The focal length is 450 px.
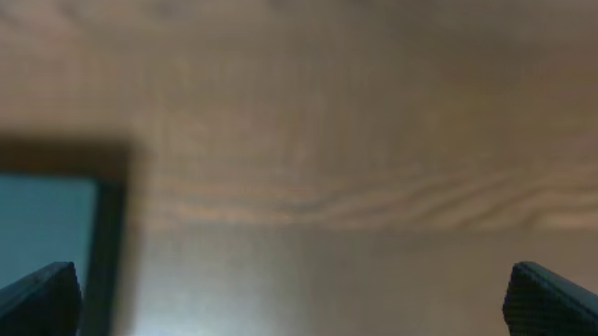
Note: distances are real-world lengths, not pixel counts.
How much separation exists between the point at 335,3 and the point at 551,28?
0.252 meters

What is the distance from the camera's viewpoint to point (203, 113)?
480 mm

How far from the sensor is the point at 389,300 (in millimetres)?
463

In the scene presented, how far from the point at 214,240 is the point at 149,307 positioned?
0.091m

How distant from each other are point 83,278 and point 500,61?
477 mm

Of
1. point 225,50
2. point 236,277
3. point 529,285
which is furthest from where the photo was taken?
point 225,50

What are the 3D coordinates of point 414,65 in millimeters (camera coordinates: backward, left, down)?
(-496, -129, -115)

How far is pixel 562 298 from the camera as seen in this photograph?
81 mm

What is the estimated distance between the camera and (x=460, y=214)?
477mm

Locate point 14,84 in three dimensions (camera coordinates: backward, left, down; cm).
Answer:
(-47.6, 31.3, -9.1)

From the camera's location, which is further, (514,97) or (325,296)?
(514,97)

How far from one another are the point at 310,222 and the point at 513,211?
0.215 m

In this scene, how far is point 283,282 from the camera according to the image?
462 millimetres

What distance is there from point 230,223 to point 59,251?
16.0 centimetres

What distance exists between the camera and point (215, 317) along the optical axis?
45.5 centimetres

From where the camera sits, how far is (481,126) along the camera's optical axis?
490mm

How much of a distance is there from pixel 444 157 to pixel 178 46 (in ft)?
1.039

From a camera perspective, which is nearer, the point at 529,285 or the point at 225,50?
the point at 529,285

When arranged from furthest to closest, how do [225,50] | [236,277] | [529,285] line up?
1. [225,50]
2. [236,277]
3. [529,285]

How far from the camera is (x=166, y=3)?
0.494 m

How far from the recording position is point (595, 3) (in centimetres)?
51.4

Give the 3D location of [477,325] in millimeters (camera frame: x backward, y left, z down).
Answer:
(-464, -179, 158)

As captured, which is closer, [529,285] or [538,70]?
[529,285]
